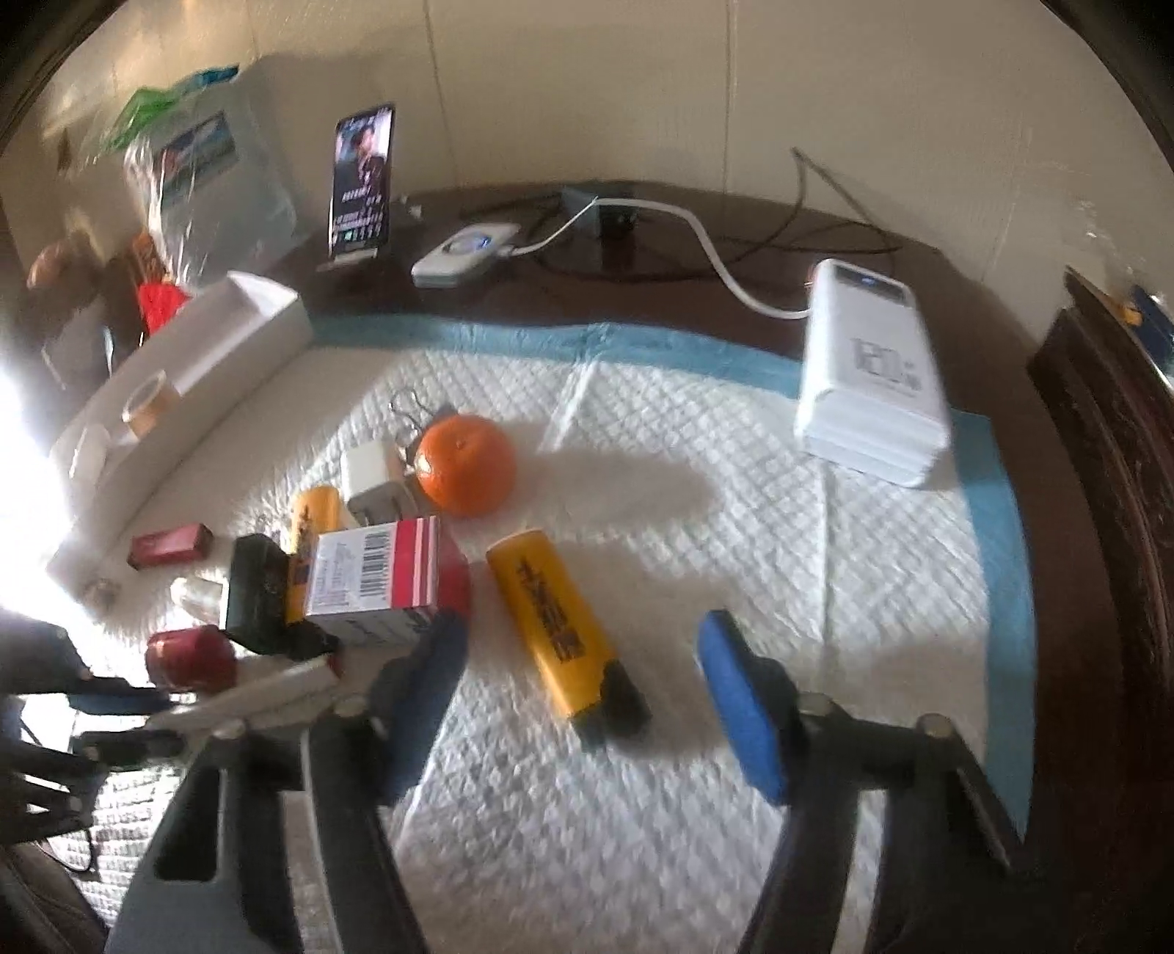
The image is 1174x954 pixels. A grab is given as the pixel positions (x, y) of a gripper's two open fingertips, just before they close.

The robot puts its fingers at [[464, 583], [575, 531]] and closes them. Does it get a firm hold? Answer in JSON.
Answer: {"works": false, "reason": "blocked"}

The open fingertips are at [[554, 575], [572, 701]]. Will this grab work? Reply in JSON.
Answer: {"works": false, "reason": "too_narrow"}

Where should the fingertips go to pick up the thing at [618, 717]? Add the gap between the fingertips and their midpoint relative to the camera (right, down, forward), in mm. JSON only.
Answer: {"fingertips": [[500, 665], [621, 604]], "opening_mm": 46, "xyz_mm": [-7, 47, 146]}

